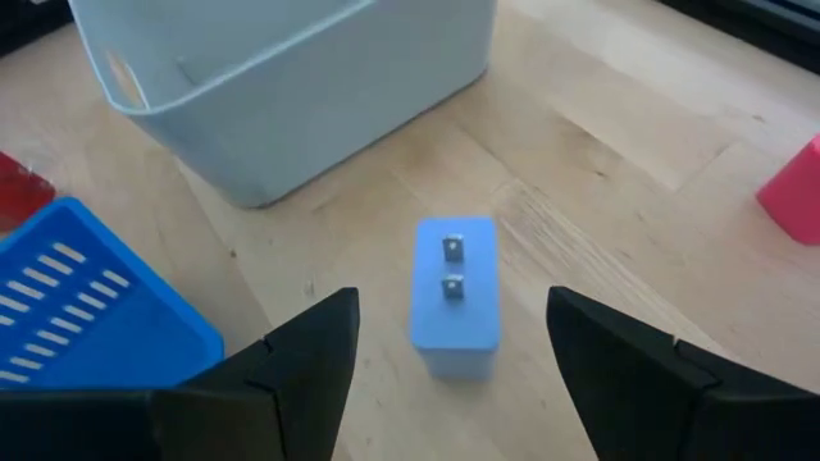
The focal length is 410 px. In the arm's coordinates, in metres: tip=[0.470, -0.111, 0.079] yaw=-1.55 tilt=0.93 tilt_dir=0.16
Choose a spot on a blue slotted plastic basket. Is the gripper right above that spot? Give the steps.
Blue slotted plastic basket: pixel (100, 328)
Spot straight below the gripper: (458, 329)
Offset right in the image ~ -0.173 m
Offset up in the image ~ 0.023 m
Image right, in the arm's axes = (cos(yaw), sin(yaw)) = (cos(-1.55), sin(-1.55)) = (0.021, -1.000)
Image up, in the arm's axes = (-sin(yaw), cos(yaw)) = (1.000, 0.021)
Move = offset right * image right + offset up * image up = -0.173 * (0.021, -1.000) + 0.023 * (1.000, 0.021) = (0.019, 0.173) m
New position = tip + move = (0.470, -0.111) + (0.019, 0.173) = (0.489, 0.062) m
Length of the move = sqrt(0.019**2 + 0.173**2) = 0.174 m
Lined up (within 0.02 m)? 0.174 >= 0.02, so no
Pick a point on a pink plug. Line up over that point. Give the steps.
Pink plug: pixel (789, 194)
Spot straight below the gripper: (458, 329)
Offset right in the image ~ 0.140 m
Offset up in the image ~ 0.063 m
Image right, in the arm's axes = (cos(yaw), sin(yaw)) = (cos(-1.55), sin(-1.55)) = (0.021, -1.000)
Image up, in the arm's axes = (-sin(yaw), cos(yaw)) = (1.000, 0.021)
Move = offset right * image right + offset up * image up = 0.140 * (0.021, -1.000) + 0.063 * (1.000, 0.021) = (0.066, -0.139) m
New position = tip + move = (0.470, -0.111) + (0.066, -0.139) = (0.536, -0.250) m
Length of the move = sqrt(0.066**2 + (-0.139)**2) = 0.154 m
Lined up already (within 0.02 m)? 0.154 >= 0.02, so no
